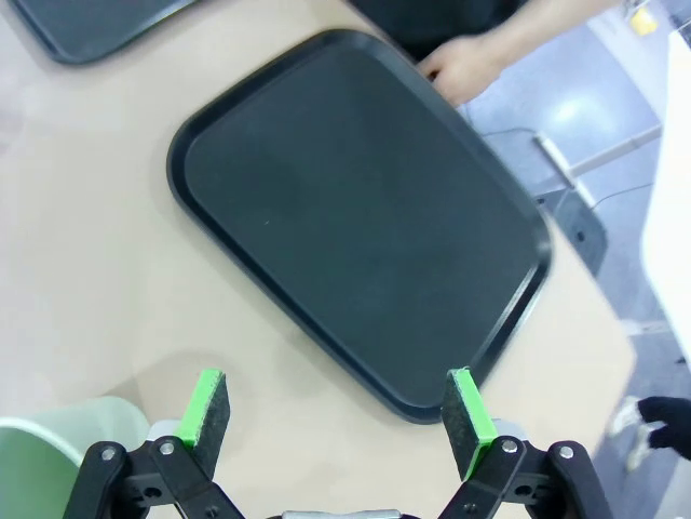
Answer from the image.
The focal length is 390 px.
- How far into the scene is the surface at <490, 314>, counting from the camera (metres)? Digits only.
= 0.36
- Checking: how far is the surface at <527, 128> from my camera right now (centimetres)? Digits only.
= 152
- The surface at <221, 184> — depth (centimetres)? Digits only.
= 30
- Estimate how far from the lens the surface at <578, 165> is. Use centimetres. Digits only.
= 145
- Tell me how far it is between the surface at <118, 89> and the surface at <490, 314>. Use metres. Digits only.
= 0.41
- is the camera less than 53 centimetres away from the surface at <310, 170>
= Yep.
